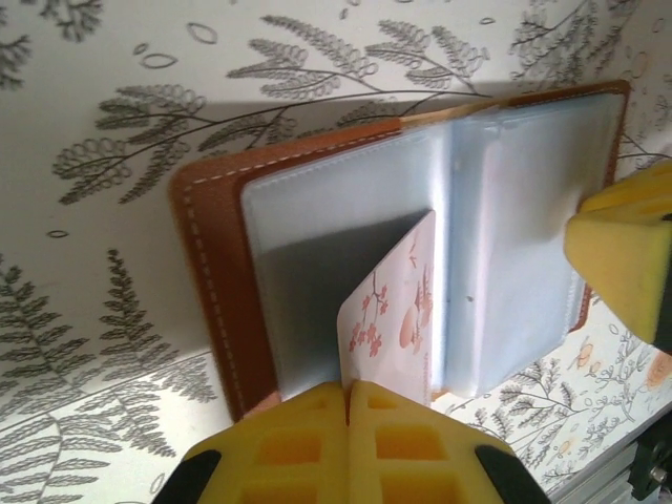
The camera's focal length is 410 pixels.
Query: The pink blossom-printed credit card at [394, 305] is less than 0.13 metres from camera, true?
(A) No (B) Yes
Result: B
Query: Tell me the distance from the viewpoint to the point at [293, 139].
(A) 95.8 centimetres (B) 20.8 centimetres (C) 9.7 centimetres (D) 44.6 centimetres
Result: C
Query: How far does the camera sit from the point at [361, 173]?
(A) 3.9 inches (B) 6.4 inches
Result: A
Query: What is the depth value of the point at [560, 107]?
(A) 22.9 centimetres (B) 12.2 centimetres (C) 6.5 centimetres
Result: B
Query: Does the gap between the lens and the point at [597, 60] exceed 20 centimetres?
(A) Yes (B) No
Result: B
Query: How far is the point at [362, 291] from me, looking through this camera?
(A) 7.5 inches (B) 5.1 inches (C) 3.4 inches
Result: C
